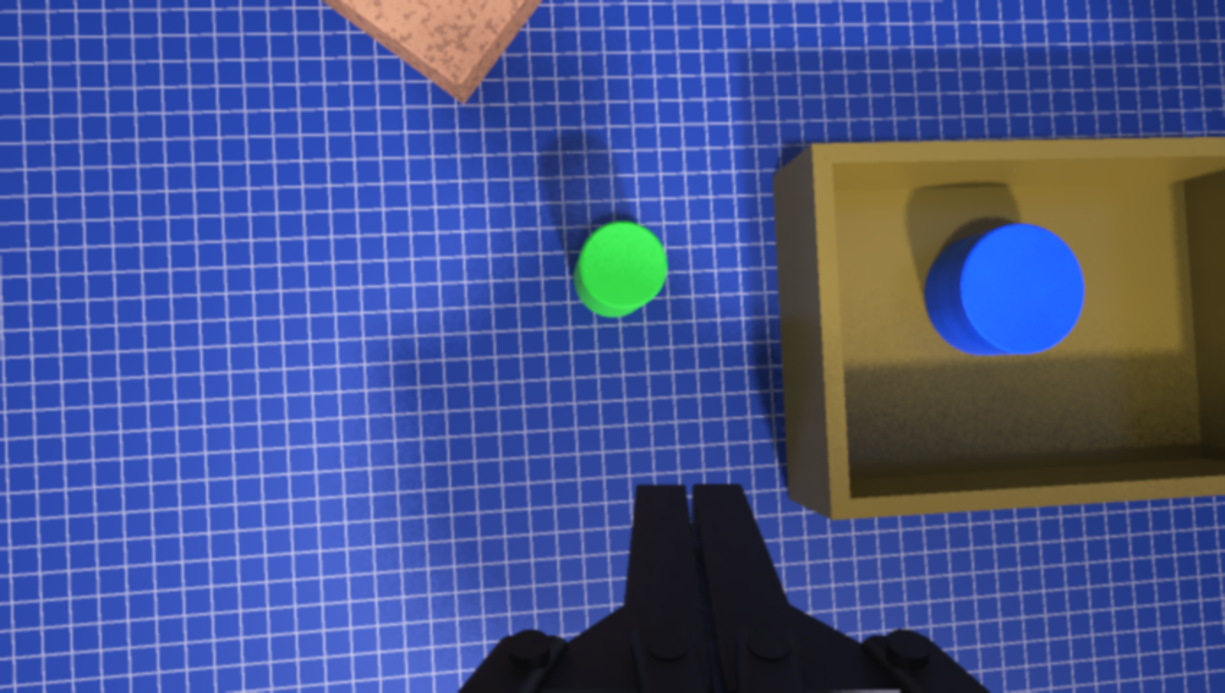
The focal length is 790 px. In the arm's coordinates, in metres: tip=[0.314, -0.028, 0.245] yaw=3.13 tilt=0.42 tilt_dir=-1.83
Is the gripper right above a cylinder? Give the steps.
Cylinder: pixel (620, 269)
Going straight down, the gripper lands at: (596, 431)
Gap right in the picture ~ 0.005 m
Gap up in the picture ~ 0.059 m
Picture right, in the arm's axes = (cos(yaw), sin(yaw)) = (cos(3.13), sin(3.13)) = (-1.000, 0.012)
Picture up, in the arm's axes = (-sin(yaw), cos(yaw)) = (-0.012, -1.000)
Move = gap right * picture right + gap up * picture up = 0.005 * (-1.000, 0.012) + 0.059 * (-0.012, -1.000) = (-0.006, -0.059) m
New position = tip + move = (0.314, -0.028) + (-0.006, -0.059) = (0.308, -0.087) m
Distance to move = sqrt((-0.006)**2 + (-0.059)**2) = 0.059 m
Lined up (within 0.02 m)? 0.059 >= 0.02, so no
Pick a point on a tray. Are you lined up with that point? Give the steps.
Tray: pixel (1001, 412)
Going straight down, the gripper lands at: (596, 431)
Gap right in the picture ~ 0.165 m
Gap up in the picture ~ 0.007 m
Picture right, in the arm's axes = (cos(yaw), sin(yaw)) = (cos(3.13), sin(3.13)) = (-1.000, 0.012)
Picture up, in the arm's axes = (-sin(yaw), cos(yaw)) = (-0.012, -1.000)
Move = gap right * picture right + gap up * picture up = 0.165 * (-1.000, 0.012) + 0.007 * (-0.012, -1.000) = (-0.165, -0.005) m
New position = tip + move = (0.314, -0.028) + (-0.165, -0.005) = (0.149, -0.033) m
Distance to move = sqrt((-0.165)**2 + (-0.005)**2) = 0.165 m
Lined up (within 0.02 m)? 0.165 >= 0.02, so no
